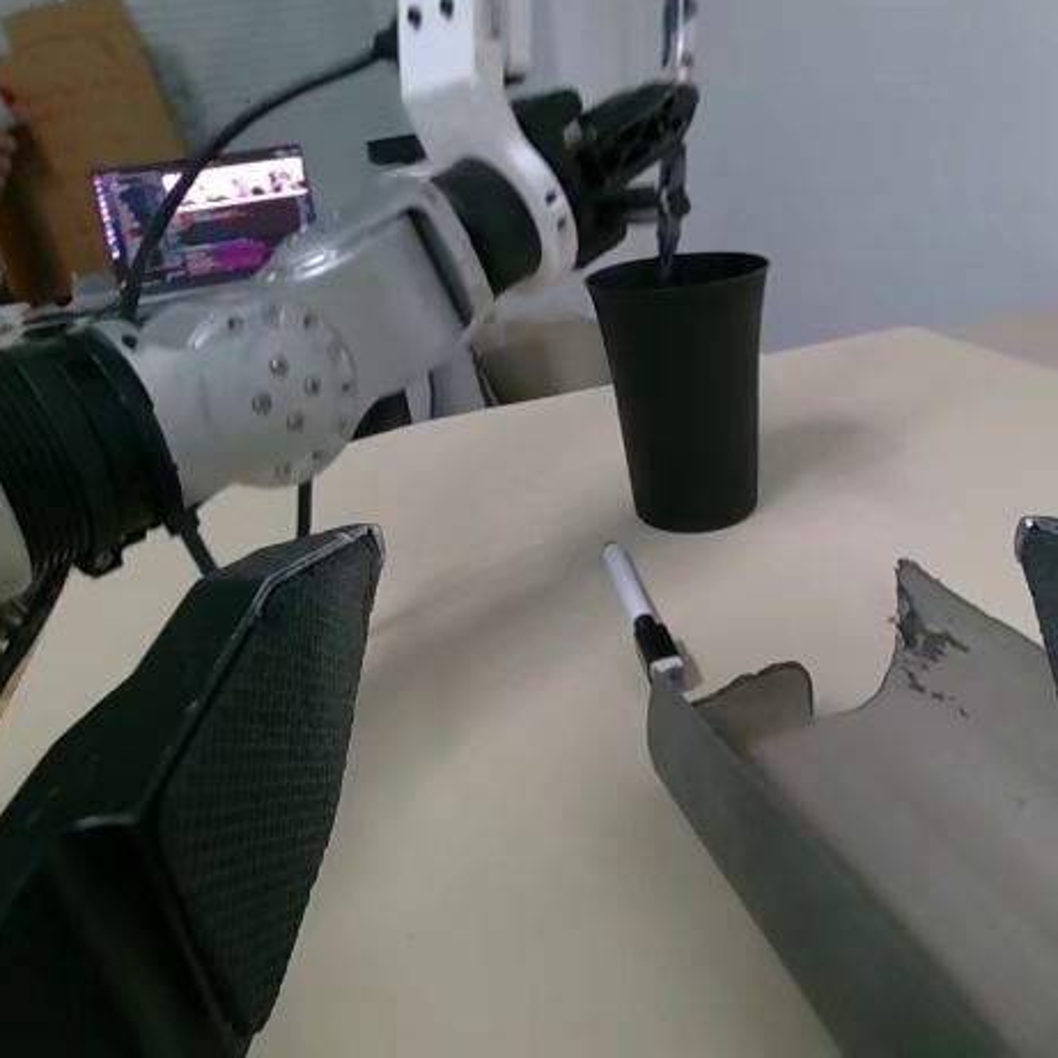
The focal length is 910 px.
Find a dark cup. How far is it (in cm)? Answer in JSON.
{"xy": [691, 439], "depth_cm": 40.5}
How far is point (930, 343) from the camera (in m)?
0.677
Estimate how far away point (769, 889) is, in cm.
20.7
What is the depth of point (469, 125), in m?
0.303
